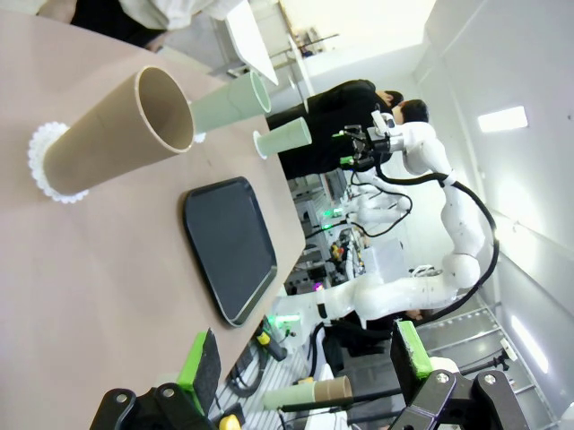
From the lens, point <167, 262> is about 45 cm away.
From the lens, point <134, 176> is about 43 cm away.
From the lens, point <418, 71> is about 449 cm away.
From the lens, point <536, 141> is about 228 cm away.
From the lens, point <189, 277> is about 50 cm away.
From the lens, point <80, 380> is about 25 cm away.
